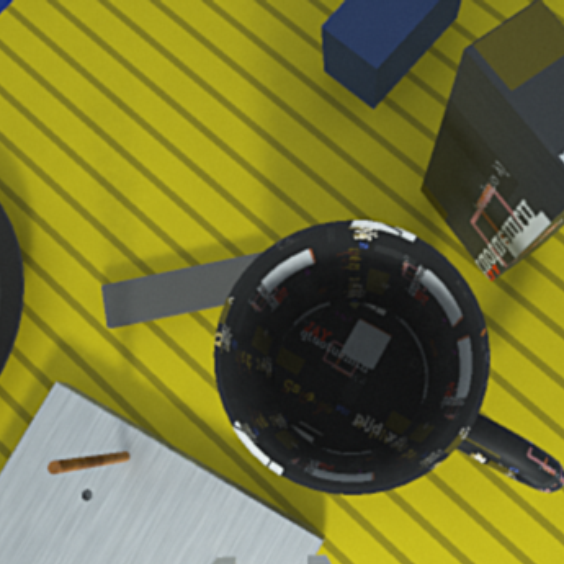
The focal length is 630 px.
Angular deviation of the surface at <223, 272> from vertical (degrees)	90°
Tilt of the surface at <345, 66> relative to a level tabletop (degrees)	90°
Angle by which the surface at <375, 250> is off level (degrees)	87°
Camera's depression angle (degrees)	76°
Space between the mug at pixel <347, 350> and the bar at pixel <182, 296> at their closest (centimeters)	1.5 centimetres
